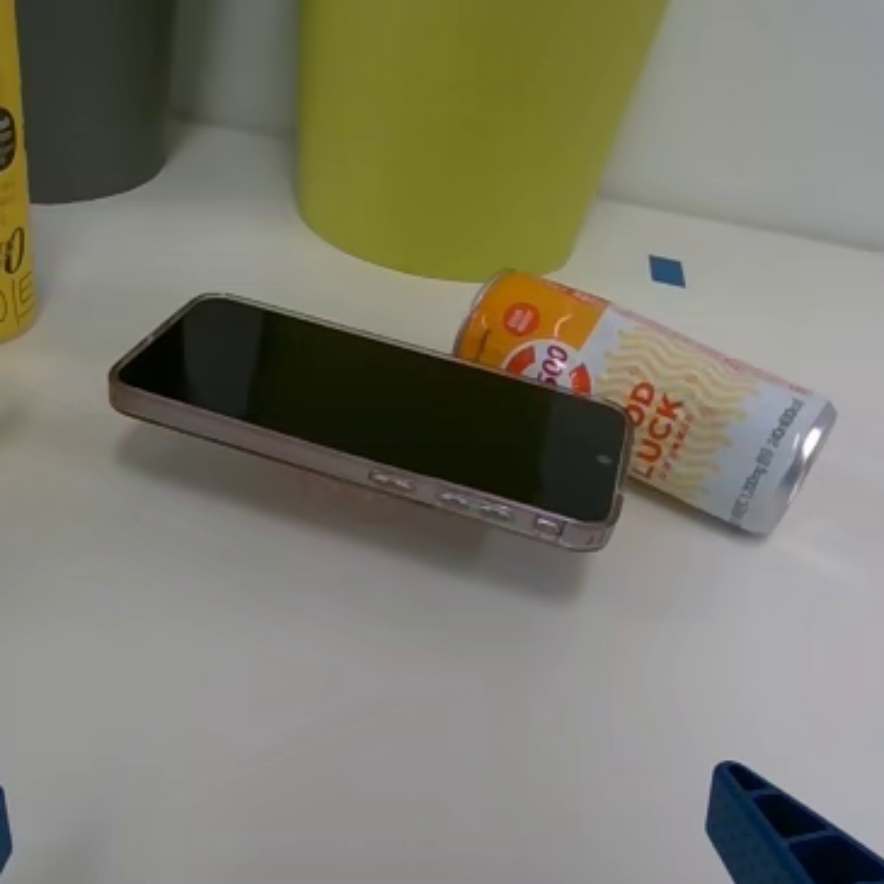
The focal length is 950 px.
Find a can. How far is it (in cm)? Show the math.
Location: (703, 429)
Opposite edges: (469, 316), (807, 474)
Apparent size = sqrt((807 - 469)^2 + (474 - 316)^2) = 373 px
Actual size: about 13.2 cm
Distance from the camera = focal length * actual size / apparent size = 950 * 13.2 / 373 = 33.6 cm
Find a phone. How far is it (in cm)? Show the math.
Location: (555, 466)
Opposite edges: (138, 345), (620, 485)
Apparent size = sqrt((620 - 138)^2 + (485 - 345)^2) = 502 px
Actual size: about 16.0 cm
Distance from the camera = focal length * actual size / apparent size = 950 * 16.0 / 502 = 30.3 cm
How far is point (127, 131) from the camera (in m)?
0.488
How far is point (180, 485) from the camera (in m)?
0.321
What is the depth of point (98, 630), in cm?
26.5
